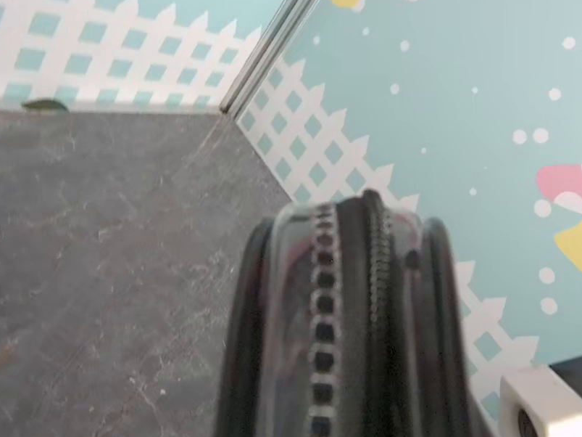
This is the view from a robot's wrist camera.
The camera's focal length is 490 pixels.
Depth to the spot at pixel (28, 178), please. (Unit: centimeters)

About 56.6 cm.

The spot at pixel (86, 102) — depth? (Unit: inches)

That's 28.7 in.

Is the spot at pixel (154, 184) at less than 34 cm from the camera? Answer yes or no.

no

